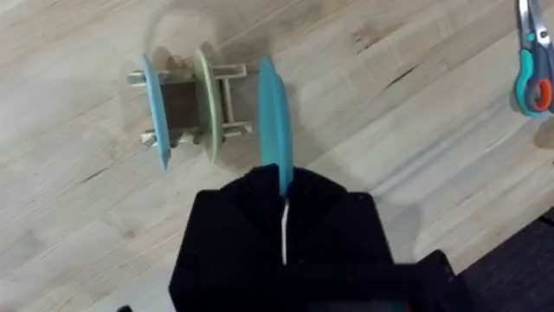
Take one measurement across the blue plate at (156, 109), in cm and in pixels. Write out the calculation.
Actual size: about 9.7 cm
Edges: (148, 58), (167, 165)
Apparent size = sqrt((167 - 148)^2 + (165 - 58)^2) = 109 px
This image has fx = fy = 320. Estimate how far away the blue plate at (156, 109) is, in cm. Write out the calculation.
Depth = focal length * actual size / apparent size = 320 * 9.7 / 109 = 28.5 cm
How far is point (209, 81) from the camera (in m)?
0.27
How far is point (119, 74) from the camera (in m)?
0.35
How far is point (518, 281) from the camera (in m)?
1.90
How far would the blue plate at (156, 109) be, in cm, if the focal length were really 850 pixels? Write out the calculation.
Depth = focal length * actual size / apparent size = 850 * 9.7 / 109 = 75.6 cm
